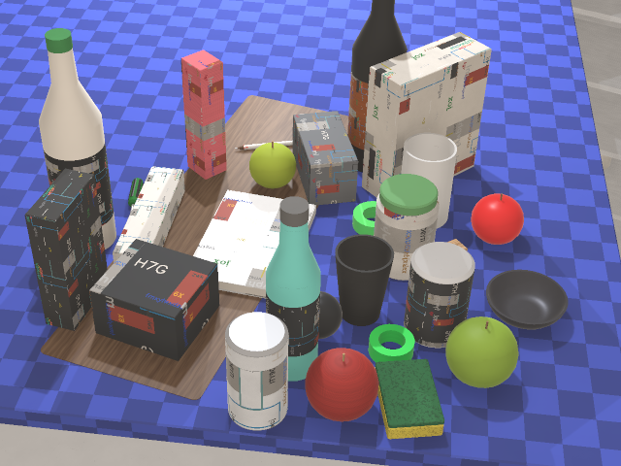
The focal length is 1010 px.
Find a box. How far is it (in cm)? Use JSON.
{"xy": [424, 104], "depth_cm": 134.3}
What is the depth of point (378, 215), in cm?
125.3
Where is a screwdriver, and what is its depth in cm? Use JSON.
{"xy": [135, 191], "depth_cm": 140.6}
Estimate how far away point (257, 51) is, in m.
1.758
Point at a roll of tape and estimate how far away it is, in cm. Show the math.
Location: (391, 336)
Opposite edges: (369, 343), (413, 343)
Span in pixels = 413 − 369 = 44 px
Physical span ≈ 5.3 cm
Depth = focal length × physical span ÷ span in pixels = 1010 × 5.3 ÷ 44 = 121.7 cm
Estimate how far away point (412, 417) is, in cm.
108.4
